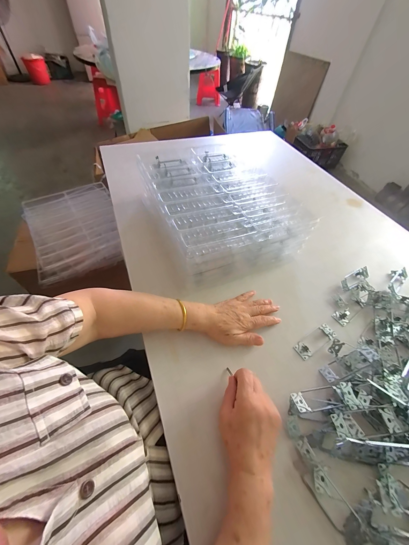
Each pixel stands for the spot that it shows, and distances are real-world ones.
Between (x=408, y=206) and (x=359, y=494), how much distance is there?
7.620ft

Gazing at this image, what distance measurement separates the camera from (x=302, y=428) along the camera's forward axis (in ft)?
1.201

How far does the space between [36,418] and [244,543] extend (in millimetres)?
275

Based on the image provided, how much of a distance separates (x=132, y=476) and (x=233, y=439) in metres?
0.148

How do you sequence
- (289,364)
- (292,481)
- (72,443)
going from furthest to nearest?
(289,364) > (292,481) > (72,443)

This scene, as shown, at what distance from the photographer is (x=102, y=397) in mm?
262

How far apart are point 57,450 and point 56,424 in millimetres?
22

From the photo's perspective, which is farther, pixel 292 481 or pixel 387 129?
pixel 387 129

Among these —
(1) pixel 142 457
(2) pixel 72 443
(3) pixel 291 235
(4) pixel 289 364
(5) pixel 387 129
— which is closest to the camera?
(2) pixel 72 443

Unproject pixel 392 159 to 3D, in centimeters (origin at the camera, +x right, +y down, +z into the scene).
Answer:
(172.4, -103.1, 195.3)

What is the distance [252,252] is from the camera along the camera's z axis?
1.633 ft

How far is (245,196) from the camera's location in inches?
23.25

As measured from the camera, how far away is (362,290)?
1.754ft

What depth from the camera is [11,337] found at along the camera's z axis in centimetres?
22.9

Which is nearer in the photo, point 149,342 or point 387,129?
point 149,342

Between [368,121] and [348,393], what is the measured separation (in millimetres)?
2579

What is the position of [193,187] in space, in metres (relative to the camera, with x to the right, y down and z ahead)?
(-0.029, -0.230, 0.581)

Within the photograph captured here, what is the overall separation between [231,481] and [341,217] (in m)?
0.782

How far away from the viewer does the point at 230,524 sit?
267 mm

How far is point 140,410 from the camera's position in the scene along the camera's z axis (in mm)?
385

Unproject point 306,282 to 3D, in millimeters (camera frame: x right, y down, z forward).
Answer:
(274, 26, 570)

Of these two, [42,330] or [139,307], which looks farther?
[139,307]

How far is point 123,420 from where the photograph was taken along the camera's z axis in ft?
0.845
